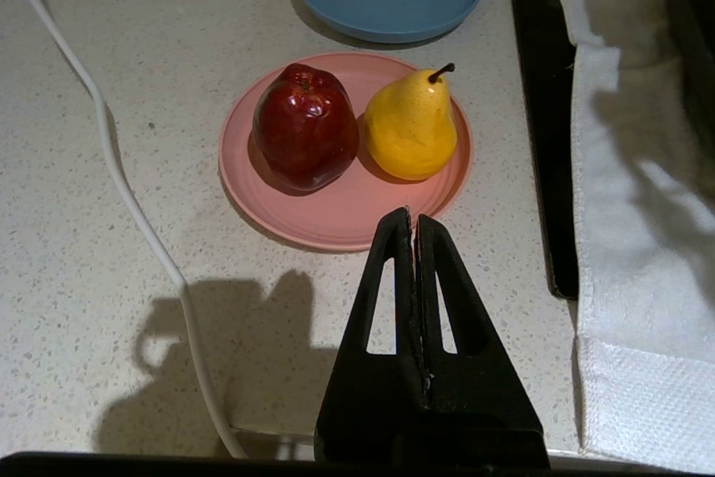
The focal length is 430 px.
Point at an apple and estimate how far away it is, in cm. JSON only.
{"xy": [304, 120], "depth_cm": 27.2}
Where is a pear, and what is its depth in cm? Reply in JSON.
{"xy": [410, 128], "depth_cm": 29.3}
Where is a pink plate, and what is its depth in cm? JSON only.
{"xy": [328, 219], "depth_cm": 32.4}
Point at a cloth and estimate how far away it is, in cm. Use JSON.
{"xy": [684, 256], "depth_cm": 31.5}
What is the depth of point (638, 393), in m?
0.274
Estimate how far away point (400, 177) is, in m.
0.327
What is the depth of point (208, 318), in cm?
28.9
